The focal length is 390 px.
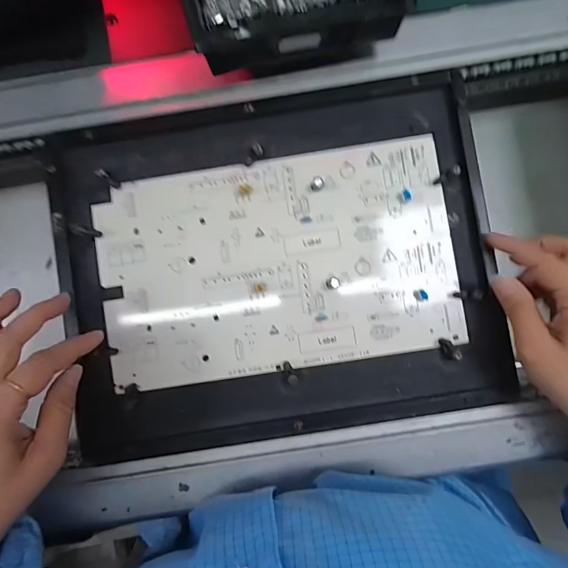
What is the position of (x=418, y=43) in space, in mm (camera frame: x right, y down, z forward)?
(113, -202, 329)

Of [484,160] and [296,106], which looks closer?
[296,106]

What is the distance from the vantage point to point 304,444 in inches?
12.50

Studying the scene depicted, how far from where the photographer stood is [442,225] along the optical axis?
1.069ft

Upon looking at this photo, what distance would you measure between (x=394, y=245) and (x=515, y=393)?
5.89 inches

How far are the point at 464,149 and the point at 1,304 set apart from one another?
1.218 feet

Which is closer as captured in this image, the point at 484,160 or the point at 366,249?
the point at 366,249

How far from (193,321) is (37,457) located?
138 mm

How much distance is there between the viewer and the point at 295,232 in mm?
329

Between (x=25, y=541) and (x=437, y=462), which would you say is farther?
(x=437, y=462)

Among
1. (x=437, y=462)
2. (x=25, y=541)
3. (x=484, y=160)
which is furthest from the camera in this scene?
(x=484, y=160)

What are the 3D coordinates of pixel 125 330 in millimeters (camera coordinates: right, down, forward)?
(-132, 39, 328)

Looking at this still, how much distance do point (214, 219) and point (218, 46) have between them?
0.126 metres

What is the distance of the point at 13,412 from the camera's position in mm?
231

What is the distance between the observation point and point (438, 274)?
324 mm

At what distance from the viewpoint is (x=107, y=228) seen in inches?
13.05

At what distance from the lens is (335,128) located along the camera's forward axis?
32.5 cm

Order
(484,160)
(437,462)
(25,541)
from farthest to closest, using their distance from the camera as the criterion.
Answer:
(484,160) > (437,462) > (25,541)

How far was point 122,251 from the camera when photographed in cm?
32.9

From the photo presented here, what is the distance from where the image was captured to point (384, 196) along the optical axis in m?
0.328

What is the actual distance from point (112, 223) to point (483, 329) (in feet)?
1.048

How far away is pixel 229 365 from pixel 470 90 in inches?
13.12

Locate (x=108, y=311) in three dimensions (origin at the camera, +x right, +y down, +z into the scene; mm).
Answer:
(-147, 23, 328)
